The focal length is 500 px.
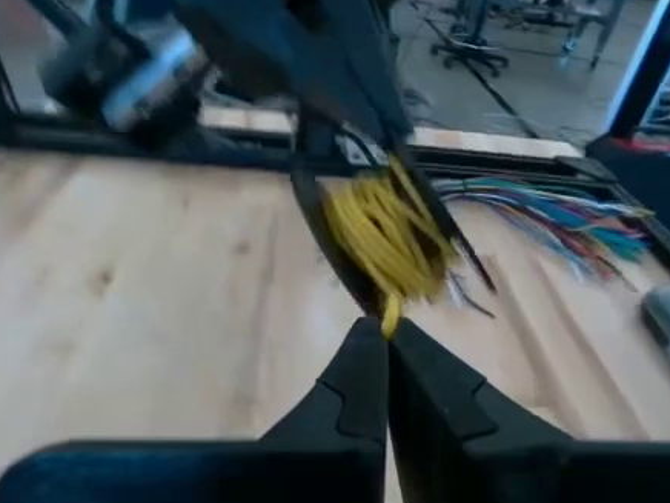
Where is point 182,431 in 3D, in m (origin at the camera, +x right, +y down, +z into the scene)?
(-0.090, 0.106, 0.292)

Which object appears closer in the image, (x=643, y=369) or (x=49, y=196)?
(x=643, y=369)

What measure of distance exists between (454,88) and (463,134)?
271.4 centimetres

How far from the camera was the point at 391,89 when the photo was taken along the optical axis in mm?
149

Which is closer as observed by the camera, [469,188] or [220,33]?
[220,33]

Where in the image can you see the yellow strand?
(389, 311)

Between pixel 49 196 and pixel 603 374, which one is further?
pixel 49 196

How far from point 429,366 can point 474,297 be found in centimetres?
36.2

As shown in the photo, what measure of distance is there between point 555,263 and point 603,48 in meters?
4.16

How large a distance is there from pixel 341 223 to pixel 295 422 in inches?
3.02

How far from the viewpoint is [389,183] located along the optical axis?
0.14 metres

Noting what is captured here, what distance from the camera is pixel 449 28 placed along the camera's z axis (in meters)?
3.77

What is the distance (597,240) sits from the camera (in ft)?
1.68

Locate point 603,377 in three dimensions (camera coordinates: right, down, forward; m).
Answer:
(0.199, 0.093, 0.366)

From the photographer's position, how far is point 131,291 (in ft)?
1.26

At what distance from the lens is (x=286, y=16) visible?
0.15 m

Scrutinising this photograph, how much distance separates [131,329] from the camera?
0.35 metres

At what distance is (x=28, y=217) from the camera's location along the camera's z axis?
443mm
